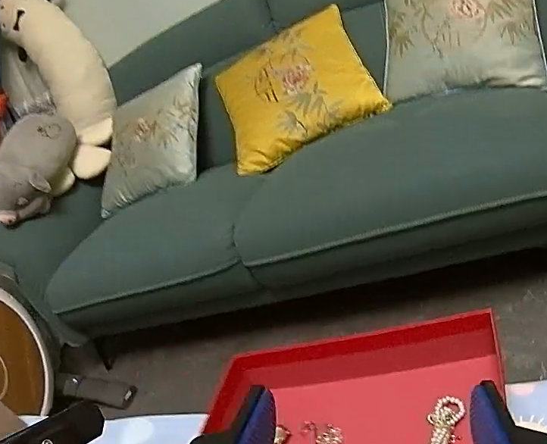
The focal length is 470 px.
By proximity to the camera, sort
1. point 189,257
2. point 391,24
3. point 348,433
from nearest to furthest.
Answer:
point 348,433
point 189,257
point 391,24

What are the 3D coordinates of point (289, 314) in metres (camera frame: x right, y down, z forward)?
(0.042, 0.252, 1.268)

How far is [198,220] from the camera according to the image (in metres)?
1.070

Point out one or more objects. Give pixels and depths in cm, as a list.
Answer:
- long teal sectional sofa (445, 187): 75.2 cm
- grey animal (29, 168): 128.4 cm

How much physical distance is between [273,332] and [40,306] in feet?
2.399

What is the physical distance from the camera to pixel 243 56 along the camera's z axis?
1368mm

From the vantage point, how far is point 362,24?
1.241 m

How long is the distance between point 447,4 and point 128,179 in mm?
1039

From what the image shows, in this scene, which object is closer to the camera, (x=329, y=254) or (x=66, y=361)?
(x=329, y=254)

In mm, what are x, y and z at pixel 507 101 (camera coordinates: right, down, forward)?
(473, -264, 861)

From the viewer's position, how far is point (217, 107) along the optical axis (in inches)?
55.53

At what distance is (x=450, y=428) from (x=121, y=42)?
1857 millimetres

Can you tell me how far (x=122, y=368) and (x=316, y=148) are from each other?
0.940 metres

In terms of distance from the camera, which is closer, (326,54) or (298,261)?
(298,261)

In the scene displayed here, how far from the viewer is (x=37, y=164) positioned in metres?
1.313

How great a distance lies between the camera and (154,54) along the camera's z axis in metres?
1.611

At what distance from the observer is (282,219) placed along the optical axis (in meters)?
0.906

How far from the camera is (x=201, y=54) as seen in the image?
59.65 inches
